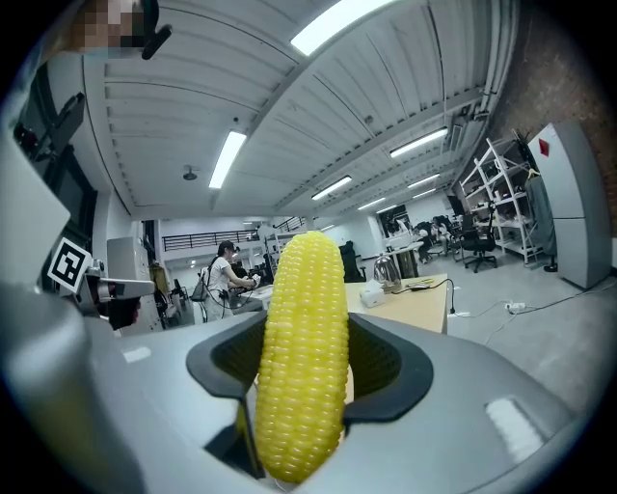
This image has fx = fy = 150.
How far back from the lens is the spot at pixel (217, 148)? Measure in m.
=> Approximately 1.63 meters.
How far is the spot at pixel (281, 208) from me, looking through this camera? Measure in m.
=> Approximately 4.21 meters.
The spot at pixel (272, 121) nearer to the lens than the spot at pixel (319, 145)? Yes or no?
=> Yes.
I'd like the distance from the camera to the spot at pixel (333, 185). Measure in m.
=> Approximately 3.19 meters.
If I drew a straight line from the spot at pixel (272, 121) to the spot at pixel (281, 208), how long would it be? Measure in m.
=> Approximately 2.77 meters.
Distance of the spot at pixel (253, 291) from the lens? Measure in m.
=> Approximately 1.95 meters.
